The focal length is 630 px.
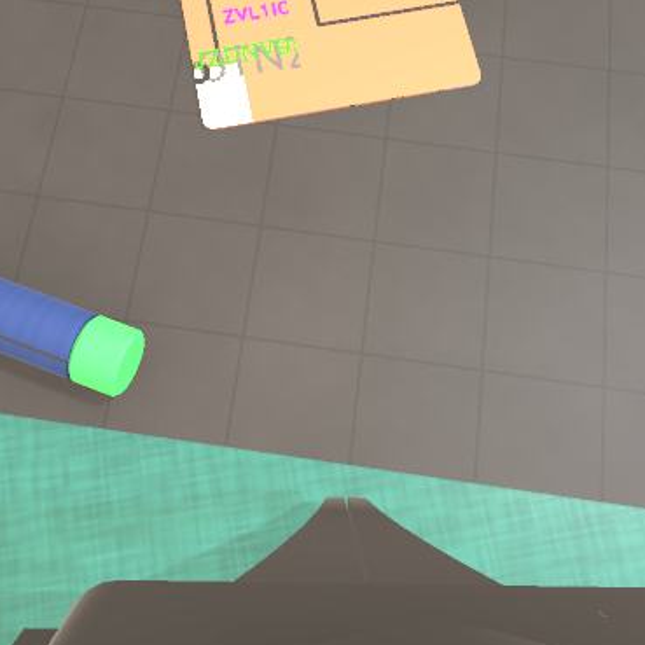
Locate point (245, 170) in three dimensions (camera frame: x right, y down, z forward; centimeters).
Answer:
(-2.3, -4.5, 18.3)

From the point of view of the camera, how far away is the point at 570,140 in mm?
192

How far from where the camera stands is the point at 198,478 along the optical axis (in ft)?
0.538

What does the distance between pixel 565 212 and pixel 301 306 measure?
82 millimetres

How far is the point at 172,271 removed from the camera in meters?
0.175

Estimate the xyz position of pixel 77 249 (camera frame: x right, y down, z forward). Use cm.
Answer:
(-7.0, -2.1, 17.4)

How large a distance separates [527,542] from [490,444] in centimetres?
2.6

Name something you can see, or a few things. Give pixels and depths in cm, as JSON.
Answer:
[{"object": "card", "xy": [325, 34], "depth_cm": 19.4}]

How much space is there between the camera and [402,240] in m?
0.182

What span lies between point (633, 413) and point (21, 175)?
0.184m

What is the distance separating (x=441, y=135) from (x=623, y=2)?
77mm

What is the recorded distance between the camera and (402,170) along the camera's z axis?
186 millimetres

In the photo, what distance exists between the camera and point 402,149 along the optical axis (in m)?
0.188

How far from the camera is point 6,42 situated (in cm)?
18.8

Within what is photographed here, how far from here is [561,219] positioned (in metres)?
0.186
